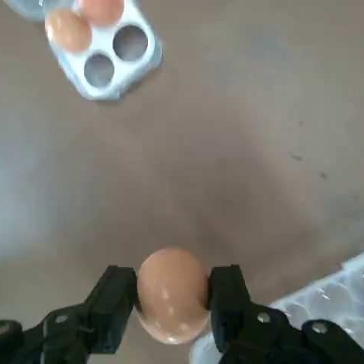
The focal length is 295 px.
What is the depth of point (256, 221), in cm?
33.9
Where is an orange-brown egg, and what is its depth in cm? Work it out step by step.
Position in the image: (173, 292)
Endpoints: (171, 247), (173, 344)
Apparent size = √((173 − 171)² + (344 − 247)²) = 97 px
Real size ≈ 4.2 cm
Distance from the camera = focal length × real size ÷ apparent size = 295 × 4.2 ÷ 97 = 12.8 cm
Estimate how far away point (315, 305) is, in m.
0.319
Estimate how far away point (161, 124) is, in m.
0.344
